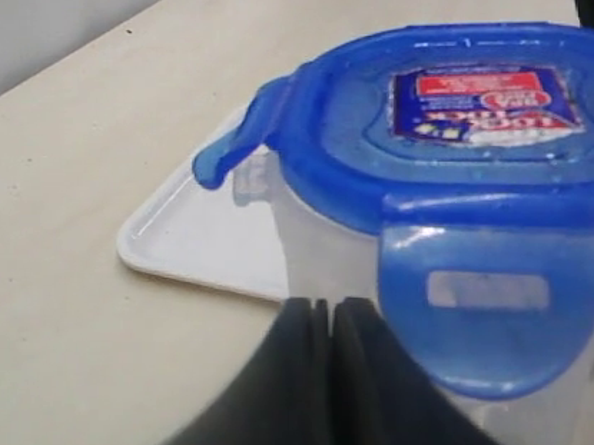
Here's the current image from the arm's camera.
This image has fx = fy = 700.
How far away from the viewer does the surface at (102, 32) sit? ~67.3 centimetres.
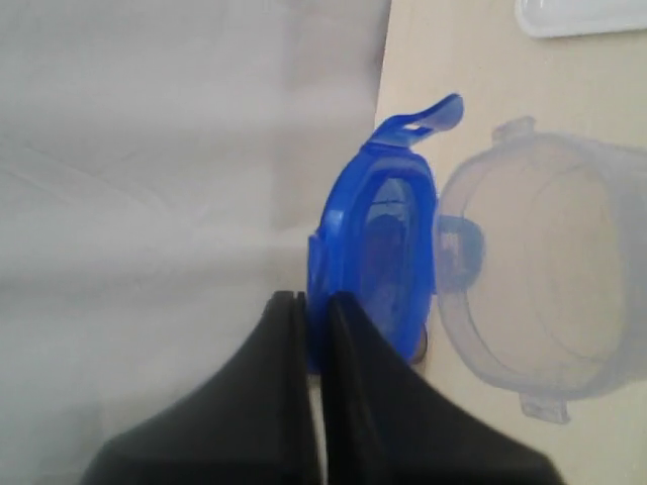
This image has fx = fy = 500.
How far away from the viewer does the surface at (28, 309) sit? ~50.4 centimetres.
